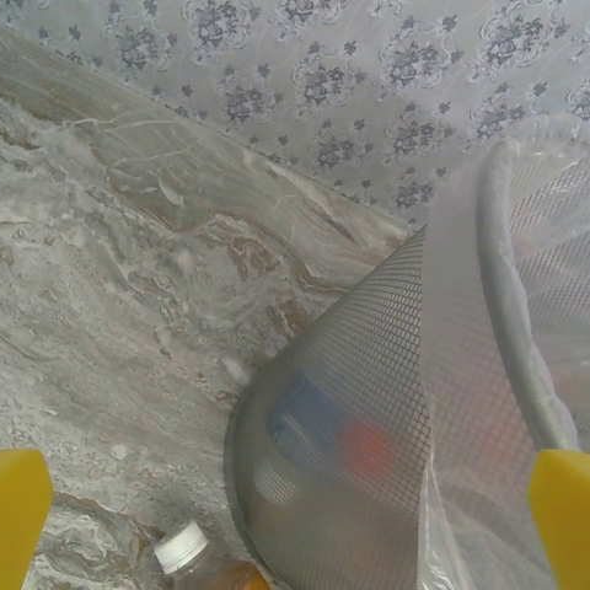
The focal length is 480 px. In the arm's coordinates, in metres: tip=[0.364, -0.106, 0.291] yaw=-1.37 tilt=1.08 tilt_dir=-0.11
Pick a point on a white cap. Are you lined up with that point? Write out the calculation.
White cap: at (178, 550)
Spot straight below the gripper: (69, 552)
Gap right in the image: about 0.056 m
Gap up in the image: about 0.002 m
Image right, in the arm's axes = (cos(yaw), sin(yaw)) = (cos(-1.37), sin(-1.37)) = (0.199, -0.980)
Image up, in the arm's axes = (-sin(yaw), cos(yaw)) = (0.980, 0.199)
Move = gap right * image right + gap up * image up = 0.056 * (0.199, -0.980) + 0.002 * (0.980, 0.199) = (0.013, -0.054) m
Target = tip + move = (0.364, -0.106) + (0.013, -0.054) = (0.377, -0.160) m
Length of the move = sqrt(0.013^2 + (-0.054)^2) = 0.056 m
Lined up (within 0.02 m)? 0.056 >= 0.02, so no
